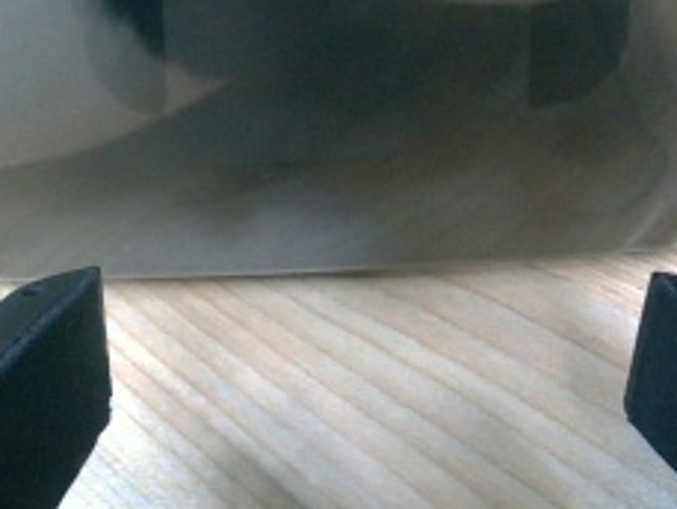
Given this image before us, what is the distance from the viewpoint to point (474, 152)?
3.36 inches

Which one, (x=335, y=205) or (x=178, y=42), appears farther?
(x=335, y=205)

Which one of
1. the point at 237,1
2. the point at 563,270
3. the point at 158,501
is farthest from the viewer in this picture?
the point at 563,270

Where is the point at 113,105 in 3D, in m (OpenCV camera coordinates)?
(-0.027, -0.018, 0.076)

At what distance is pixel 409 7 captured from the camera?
0.209 ft

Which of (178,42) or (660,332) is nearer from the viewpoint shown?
(178,42)

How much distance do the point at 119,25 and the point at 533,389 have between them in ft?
0.325

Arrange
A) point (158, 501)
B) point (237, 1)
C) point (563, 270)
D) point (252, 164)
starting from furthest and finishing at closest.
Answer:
point (563, 270)
point (158, 501)
point (252, 164)
point (237, 1)

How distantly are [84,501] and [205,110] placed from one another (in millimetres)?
83

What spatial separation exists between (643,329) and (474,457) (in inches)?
1.65

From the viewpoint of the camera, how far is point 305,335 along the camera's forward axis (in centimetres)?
13.6

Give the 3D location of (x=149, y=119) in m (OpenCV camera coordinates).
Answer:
(-0.023, -0.017, 0.078)

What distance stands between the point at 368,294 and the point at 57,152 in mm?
75

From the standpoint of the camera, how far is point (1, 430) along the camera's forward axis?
0.063 m

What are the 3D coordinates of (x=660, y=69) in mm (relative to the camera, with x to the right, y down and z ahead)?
(35, -20, 72)

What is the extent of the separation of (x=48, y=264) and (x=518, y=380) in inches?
3.73

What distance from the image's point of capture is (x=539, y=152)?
8.6 cm

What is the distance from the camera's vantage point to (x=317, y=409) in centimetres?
12.6

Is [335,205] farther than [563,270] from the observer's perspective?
No

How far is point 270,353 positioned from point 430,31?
0.083m

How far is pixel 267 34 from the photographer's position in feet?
0.218

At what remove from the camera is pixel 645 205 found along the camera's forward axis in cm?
10.0

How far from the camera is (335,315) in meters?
0.138
